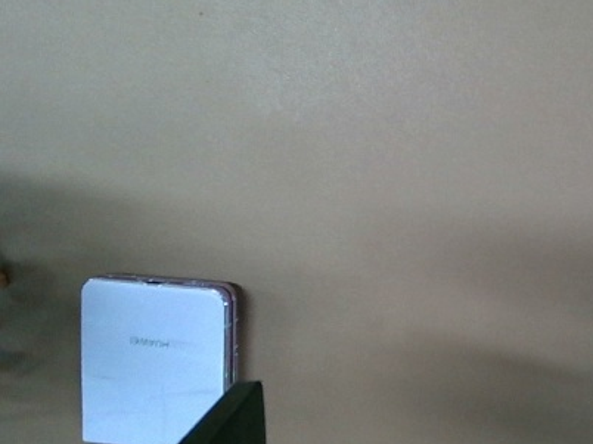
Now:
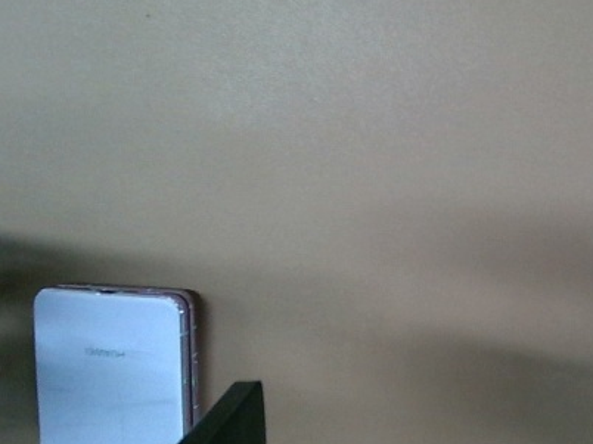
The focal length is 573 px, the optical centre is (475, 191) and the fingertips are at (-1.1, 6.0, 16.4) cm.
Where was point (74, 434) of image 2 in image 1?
[116, 422]
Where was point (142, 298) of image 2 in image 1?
[187, 290]
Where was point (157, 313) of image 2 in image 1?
[201, 304]
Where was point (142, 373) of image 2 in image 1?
[185, 364]
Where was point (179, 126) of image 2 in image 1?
[227, 122]
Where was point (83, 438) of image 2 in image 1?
[124, 426]
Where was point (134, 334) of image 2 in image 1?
[179, 324]
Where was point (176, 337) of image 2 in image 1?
[220, 328]
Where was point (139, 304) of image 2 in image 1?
[184, 295]
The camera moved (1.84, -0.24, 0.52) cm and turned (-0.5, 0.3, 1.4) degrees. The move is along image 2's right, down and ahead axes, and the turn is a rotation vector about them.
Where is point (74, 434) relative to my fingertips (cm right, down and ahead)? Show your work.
Match in image 1: (116, 422)
Lens distortion: small
Without the rotation = (116, 422) rotated by (0.5, -0.3, -1.4) degrees = (119, 426)
Parallax in x = 119 - 74 = 45 px
Pixels from centre = 119 - 475 = -356 px
Depth = (focal length * move right - pixels from centre * move ahead) / parallax = (573 * 1.84 - (-356) * 0.52) / 45 = (1054.32 - (-185.12)) / 45 = 1239.44 / 45 = 27.5 cm
Right of the camera ≈ -19.5 cm
Down from the camera ≈ 11.9 cm
From the fingertips = (right, down, depth) - fingertips = (-19.5, 11.9, 27.5) - (-1.1, 6.0, 16.4) = (-18.4, 5.9, 11.1) cm
Between the fingers? no
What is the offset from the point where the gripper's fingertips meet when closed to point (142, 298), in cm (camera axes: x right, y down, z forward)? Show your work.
Match in image 1: (187, 290)
Lens distortion: small
Without the rotation = (187, 290) rotated by (0.5, -0.3, -1.4) degrees = (186, 292)
Parallax in x = 186 - 142 = 44 px
Pixels from centre = 186 - 475 = -289 px
Depth = (focal length * move right - pixels from centre * move ahead) / parallax = (573 * 1.84 - (-289) * 0.52) / 44 = (1054.32 - (-150.28)) / 44 = 1204.6 / 44 = 27.4 cm
Right of the camera ≈ -16.2 cm
Down from the camera ≈ 5.2 cm
From the fingertips = (right, down, depth) - fingertips = (-16.2, 5.2, 27.4) - (-1.1, 6.0, 16.4) = (-15.1, -0.8, 11.0) cm
Between the fingers? no
